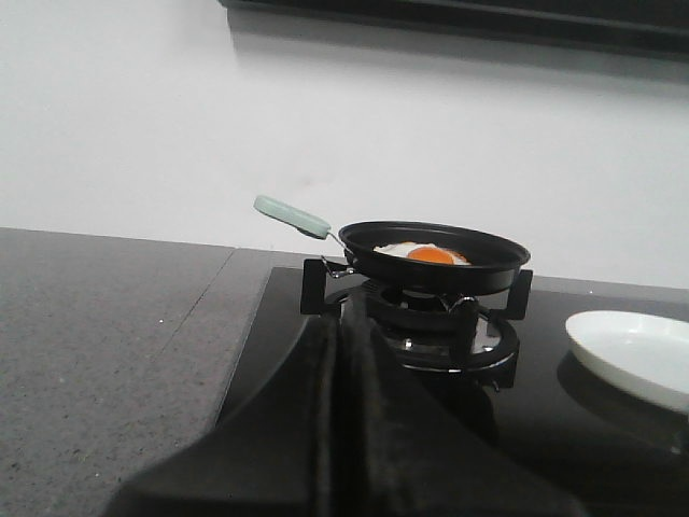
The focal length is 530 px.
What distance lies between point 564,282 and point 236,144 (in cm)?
49.5

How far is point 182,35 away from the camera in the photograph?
2.223 ft

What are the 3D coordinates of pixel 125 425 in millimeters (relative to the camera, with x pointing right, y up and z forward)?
(-127, -111, 308)

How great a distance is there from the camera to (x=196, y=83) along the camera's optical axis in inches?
27.28

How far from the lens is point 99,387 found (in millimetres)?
348

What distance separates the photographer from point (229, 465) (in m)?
0.061

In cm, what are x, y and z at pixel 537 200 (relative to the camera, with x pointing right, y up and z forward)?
(27.3, 4.8, 75.3)

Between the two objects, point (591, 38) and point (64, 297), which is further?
point (591, 38)

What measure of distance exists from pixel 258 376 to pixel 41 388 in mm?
138

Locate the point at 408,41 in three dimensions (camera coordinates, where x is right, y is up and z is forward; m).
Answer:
(0.082, 0.252, 0.693)

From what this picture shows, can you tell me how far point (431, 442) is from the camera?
70 mm

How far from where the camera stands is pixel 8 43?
670 millimetres

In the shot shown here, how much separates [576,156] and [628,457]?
20.03 inches

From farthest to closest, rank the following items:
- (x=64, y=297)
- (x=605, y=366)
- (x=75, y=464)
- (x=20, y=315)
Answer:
(x=64, y=297) > (x=20, y=315) > (x=605, y=366) > (x=75, y=464)

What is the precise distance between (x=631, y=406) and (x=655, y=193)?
0.478m

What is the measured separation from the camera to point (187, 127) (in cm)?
70.7

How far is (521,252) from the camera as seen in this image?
46.0 cm

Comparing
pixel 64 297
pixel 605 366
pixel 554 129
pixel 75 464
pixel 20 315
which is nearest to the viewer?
pixel 75 464

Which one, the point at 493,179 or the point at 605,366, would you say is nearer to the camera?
the point at 605,366

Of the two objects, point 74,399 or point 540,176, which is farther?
point 540,176

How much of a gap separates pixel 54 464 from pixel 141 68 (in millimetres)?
544

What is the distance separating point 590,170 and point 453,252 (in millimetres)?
340

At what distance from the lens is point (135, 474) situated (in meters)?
0.252
